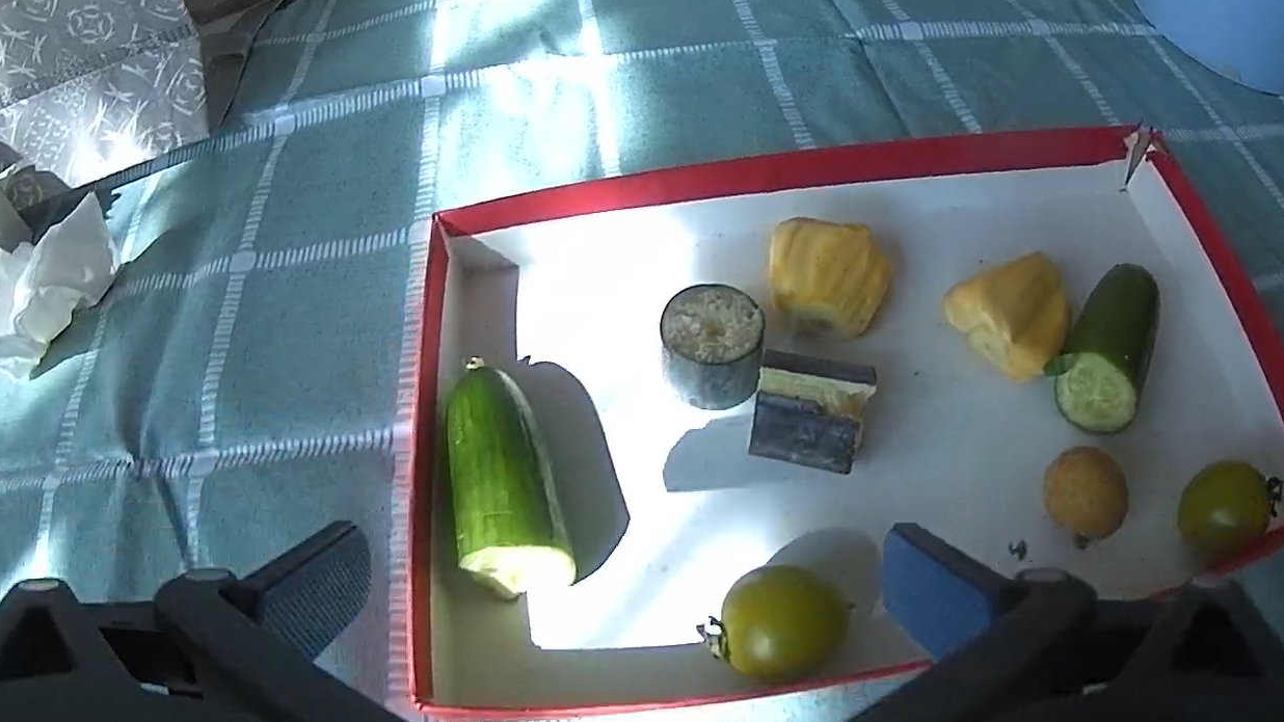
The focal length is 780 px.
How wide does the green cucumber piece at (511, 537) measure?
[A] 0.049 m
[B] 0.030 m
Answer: B
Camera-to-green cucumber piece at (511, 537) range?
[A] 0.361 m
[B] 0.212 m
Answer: B
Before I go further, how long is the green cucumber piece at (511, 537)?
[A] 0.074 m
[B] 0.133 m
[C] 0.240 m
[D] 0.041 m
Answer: A
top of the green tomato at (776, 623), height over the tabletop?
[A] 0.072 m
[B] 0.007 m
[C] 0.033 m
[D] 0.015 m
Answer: C
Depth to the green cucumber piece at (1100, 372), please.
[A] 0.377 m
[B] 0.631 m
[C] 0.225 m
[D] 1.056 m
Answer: C
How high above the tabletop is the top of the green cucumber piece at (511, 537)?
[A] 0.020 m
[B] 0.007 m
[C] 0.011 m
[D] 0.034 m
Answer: D
